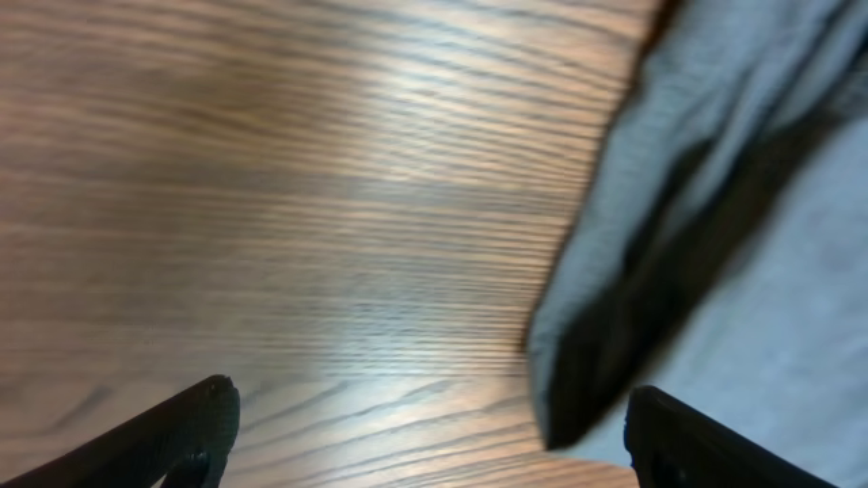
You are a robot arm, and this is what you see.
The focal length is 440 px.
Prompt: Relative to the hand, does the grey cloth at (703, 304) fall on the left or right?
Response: Right.

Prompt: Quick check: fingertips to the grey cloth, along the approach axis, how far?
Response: 10.6 cm.

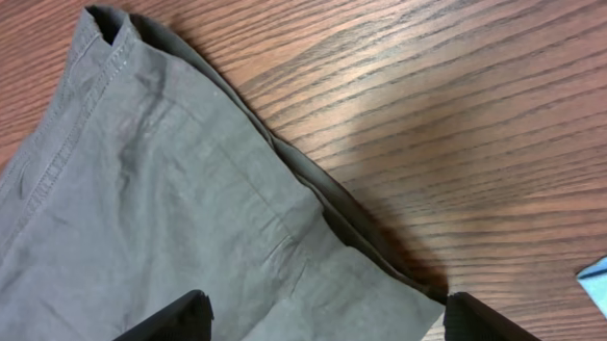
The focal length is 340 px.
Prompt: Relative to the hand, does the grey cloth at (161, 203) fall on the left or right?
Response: Left.

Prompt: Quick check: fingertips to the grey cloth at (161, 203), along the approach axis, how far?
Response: 15.0 cm.

